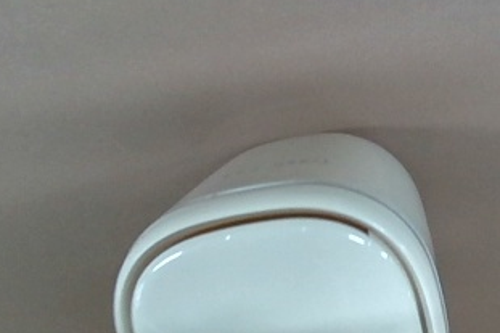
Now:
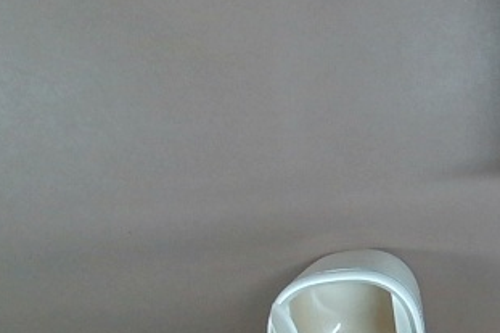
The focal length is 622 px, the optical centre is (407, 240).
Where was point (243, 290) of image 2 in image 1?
[116, 223]
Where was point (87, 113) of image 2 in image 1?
out of view
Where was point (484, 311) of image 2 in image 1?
out of view
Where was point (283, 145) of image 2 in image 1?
out of view
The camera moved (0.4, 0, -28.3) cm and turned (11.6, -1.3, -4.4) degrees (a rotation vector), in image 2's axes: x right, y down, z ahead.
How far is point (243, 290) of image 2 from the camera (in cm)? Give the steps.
In image 1: (116, 223)
Lens distortion: small
Corrected for the turn = (116, 223) rotated by (-11.6, 1.3, 4.4) degrees = (127, 327)
Shift in x = 127 - 243 = -116 px
Pixels from centre = 127 - 407 = -280 px
Depth = (focal length * move right - pixels from centre * move ahead) / shift = (622 * 0.4 - (-280) * (-28.3)) / (-116) = (248.8 - 7924) / (-116) = -7675.2 / (-116) = 66.2 cm
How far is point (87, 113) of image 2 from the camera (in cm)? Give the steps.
In image 1: out of view, so can't triangulate
Depth ~ 62.8 cm
